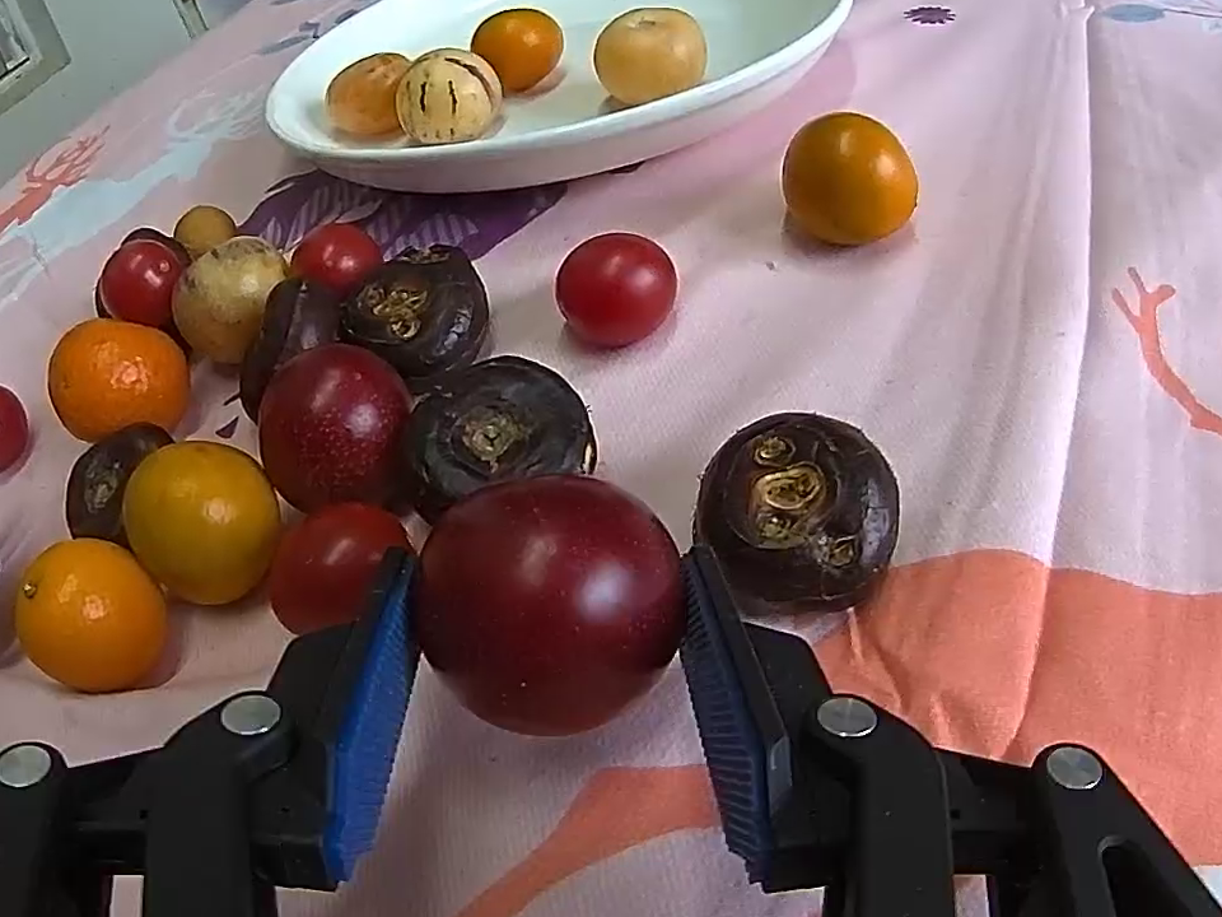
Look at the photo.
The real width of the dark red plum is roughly 3.8 centimetres.
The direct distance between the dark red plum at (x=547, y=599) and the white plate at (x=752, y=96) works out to 19.2 centimetres.
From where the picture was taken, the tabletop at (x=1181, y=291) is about 16.1 centimetres away.
